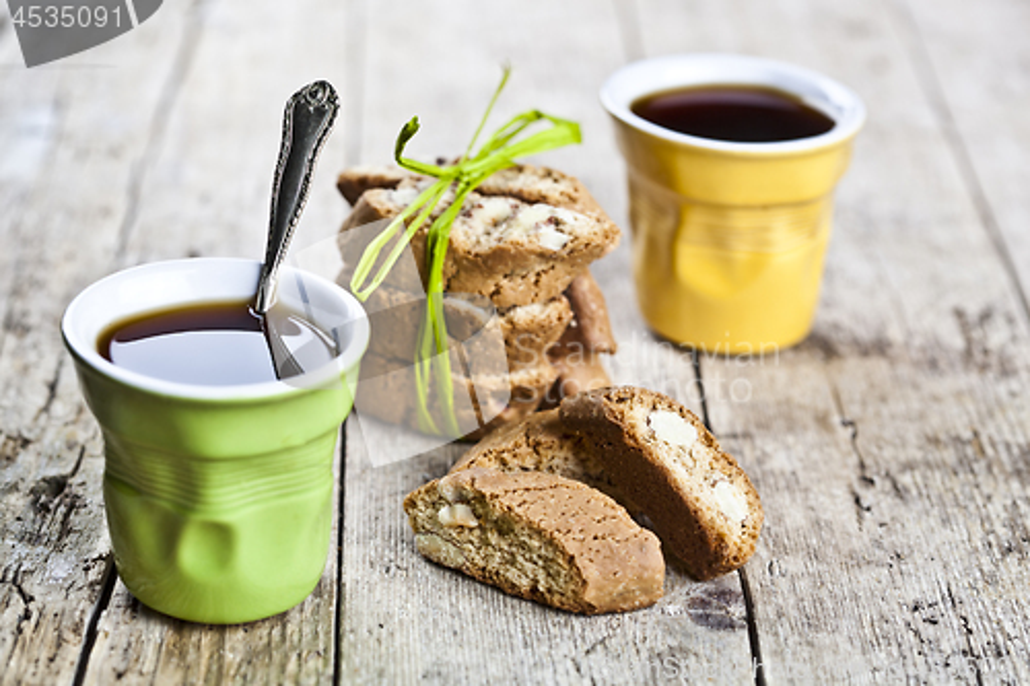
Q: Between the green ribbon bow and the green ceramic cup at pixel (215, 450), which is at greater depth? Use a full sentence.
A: Comparing how far the green ribbon bow and the green ceramic cup at pixel (215, 450) are from the camera, the farther is the green ribbon bow.
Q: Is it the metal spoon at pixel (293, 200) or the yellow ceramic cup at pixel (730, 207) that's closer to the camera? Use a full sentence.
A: Of the metal spoon at pixel (293, 200) and the yellow ceramic cup at pixel (730, 207), the lower depth value goes to the metal spoon.
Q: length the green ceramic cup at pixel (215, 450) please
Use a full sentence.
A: From one end to the other, the green ceramic cup at pixel (215, 450) is roughly 80 millimetres.
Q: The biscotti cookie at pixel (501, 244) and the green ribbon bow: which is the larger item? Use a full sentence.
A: Between the biscotti cookie at pixel (501, 244) and the green ribbon bow, the physically larger object is the green ribbon bow.
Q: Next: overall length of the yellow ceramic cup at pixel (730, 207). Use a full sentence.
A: The longest visible dimension of the yellow ceramic cup at pixel (730, 207) is 89 millimetres.
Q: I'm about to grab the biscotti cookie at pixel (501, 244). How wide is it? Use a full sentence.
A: The biscotti cookie at pixel (501, 244) has a width of 27 millimetres.
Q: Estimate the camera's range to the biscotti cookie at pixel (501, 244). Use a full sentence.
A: The biscotti cookie at pixel (501, 244) sits 408 millimetres from the camera.
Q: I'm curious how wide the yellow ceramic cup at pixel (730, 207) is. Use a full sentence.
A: In reality, the yellow ceramic cup at pixel (730, 207) is 59 millimetres wide.
